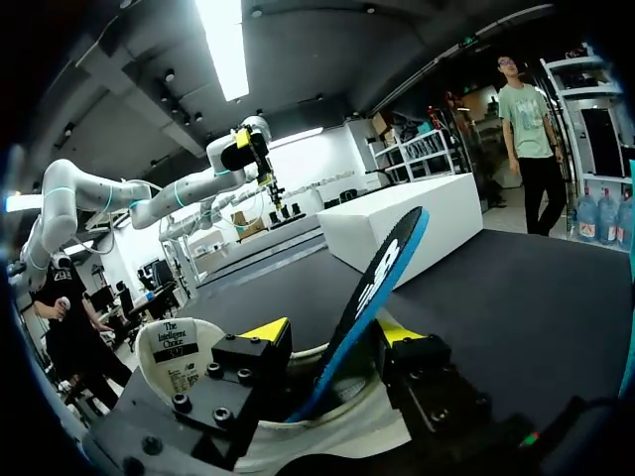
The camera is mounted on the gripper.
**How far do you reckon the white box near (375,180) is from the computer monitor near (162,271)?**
3443mm

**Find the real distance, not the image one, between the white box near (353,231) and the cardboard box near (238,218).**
4258mm

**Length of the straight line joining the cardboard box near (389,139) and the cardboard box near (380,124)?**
438mm

